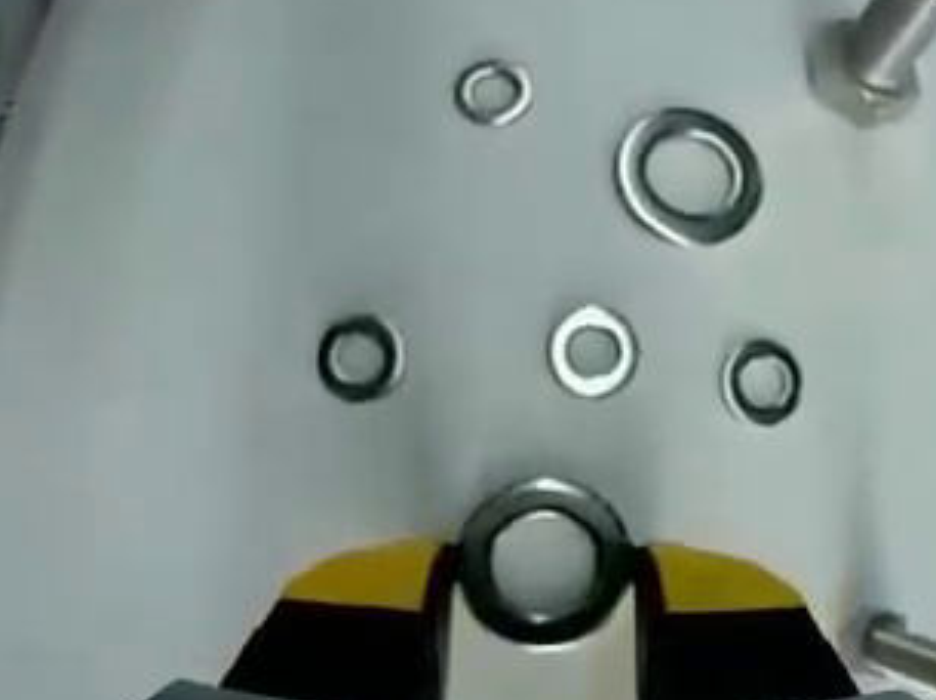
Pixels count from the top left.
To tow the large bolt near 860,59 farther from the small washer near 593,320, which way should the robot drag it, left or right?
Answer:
right
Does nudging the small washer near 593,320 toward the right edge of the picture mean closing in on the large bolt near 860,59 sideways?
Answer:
yes
